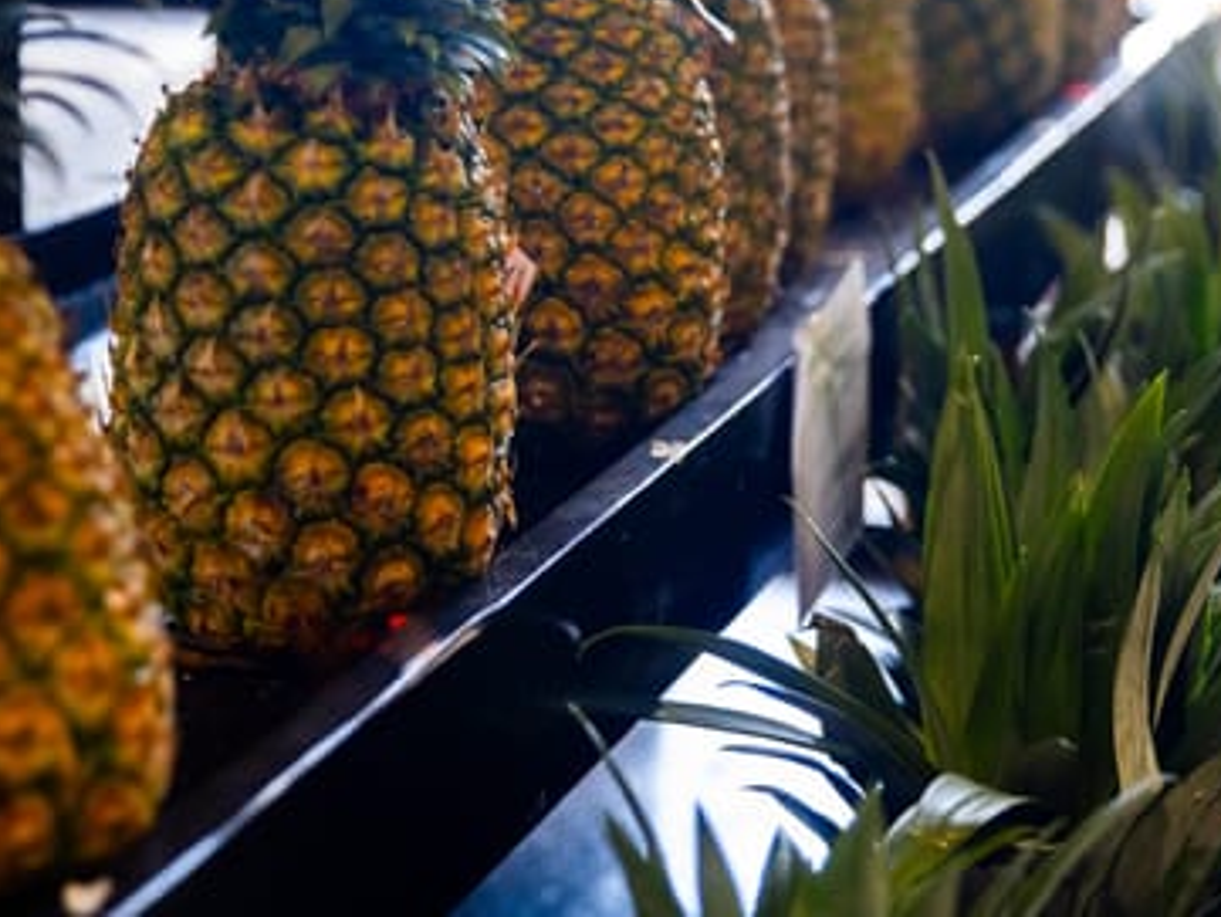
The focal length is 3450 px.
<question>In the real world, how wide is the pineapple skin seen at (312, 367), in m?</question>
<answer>0.13 metres</answer>
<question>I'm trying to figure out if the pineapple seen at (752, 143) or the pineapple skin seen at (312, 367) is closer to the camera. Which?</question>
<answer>The pineapple skin</answer>
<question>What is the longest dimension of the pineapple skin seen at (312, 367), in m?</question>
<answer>0.20 metres</answer>
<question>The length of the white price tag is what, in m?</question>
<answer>0.14 metres</answer>
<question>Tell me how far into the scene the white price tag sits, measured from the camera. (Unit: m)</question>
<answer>1.37 metres</answer>
